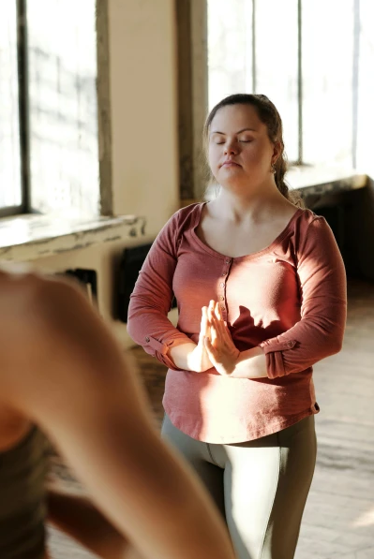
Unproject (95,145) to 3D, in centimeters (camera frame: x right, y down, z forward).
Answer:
(-50, -74, 518)

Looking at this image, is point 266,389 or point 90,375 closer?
point 90,375

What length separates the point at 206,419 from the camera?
2.09 metres

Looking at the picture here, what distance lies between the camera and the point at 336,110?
317 inches

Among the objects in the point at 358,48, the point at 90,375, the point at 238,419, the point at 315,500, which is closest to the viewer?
the point at 90,375

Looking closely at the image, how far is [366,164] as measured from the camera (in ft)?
25.6

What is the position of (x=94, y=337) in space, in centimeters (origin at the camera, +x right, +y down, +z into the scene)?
(-6, 4, 62)

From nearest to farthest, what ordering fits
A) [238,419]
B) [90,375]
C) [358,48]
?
[90,375] → [238,419] → [358,48]

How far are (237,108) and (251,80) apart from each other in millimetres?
5409

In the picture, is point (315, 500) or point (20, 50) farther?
point (20, 50)

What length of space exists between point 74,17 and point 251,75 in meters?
2.69

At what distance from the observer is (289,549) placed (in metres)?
2.07

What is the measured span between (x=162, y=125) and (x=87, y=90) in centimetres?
75

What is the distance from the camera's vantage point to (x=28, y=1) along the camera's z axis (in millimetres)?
5042

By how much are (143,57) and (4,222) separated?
1339 mm

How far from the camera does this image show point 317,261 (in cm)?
210

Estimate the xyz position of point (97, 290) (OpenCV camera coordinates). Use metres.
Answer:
(-0.50, 0.06, 5.29)

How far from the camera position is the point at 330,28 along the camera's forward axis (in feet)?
26.2

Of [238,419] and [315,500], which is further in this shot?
[315,500]

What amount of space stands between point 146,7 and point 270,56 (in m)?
2.41

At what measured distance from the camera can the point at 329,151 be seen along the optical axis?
8.15 m

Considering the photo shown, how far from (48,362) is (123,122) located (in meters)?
4.89

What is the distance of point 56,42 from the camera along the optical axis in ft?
16.7
